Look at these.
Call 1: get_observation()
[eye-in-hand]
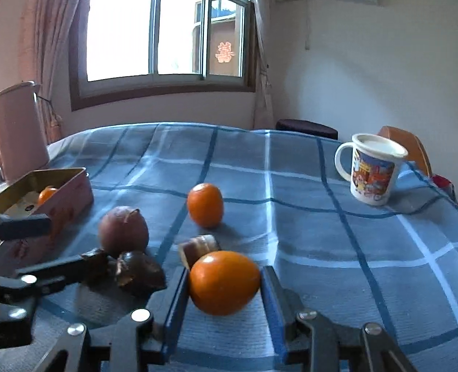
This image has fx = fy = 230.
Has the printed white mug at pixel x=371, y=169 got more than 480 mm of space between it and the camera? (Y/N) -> N
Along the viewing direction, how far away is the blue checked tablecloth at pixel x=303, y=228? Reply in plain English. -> The blue checked tablecloth at pixel x=303, y=228 sits about 247 mm away.
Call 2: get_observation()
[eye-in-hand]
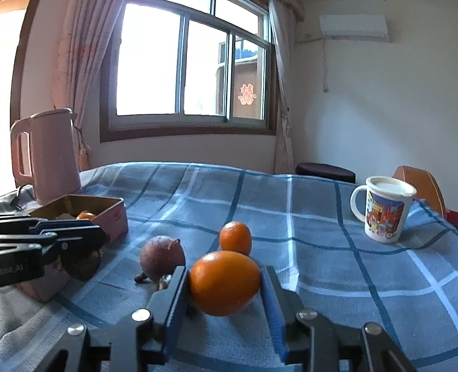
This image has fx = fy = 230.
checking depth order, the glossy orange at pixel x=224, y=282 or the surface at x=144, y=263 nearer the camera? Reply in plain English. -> The glossy orange at pixel x=224, y=282 is the nearer one.
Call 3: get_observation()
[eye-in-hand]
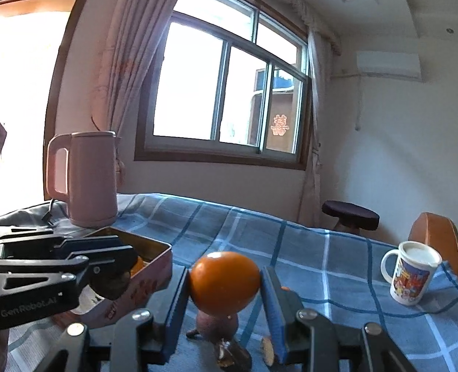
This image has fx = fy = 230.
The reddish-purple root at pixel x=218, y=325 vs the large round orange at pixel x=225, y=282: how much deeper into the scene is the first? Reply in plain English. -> Looks like 93 mm.
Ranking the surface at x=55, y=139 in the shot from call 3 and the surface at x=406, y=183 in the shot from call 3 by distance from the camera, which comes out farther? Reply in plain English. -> It would be the surface at x=406, y=183 in the shot from call 3.
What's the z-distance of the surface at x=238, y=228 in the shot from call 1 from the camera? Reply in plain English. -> 240 mm.
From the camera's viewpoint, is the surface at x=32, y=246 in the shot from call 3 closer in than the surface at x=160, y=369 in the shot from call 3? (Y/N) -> Y
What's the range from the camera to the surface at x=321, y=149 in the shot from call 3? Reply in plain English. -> That's 2546 mm.
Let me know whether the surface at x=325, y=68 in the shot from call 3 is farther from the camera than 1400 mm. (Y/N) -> Y
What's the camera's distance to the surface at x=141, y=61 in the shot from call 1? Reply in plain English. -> Looks like 1337 mm.
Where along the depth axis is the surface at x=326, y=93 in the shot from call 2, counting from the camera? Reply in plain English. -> About 2280 mm from the camera.
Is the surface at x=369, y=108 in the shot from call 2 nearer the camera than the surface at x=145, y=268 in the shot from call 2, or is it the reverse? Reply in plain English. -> the surface at x=145, y=268 in the shot from call 2
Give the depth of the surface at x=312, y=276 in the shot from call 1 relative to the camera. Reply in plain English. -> About 180 mm from the camera.
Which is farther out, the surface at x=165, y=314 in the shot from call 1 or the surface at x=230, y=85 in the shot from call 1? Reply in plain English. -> The surface at x=230, y=85 in the shot from call 1.
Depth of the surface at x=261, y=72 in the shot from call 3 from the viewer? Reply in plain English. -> The camera is 1906 mm from the surface at x=261, y=72 in the shot from call 3.
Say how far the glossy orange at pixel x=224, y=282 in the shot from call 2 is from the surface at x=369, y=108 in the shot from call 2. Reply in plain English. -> That's roughly 2570 mm.
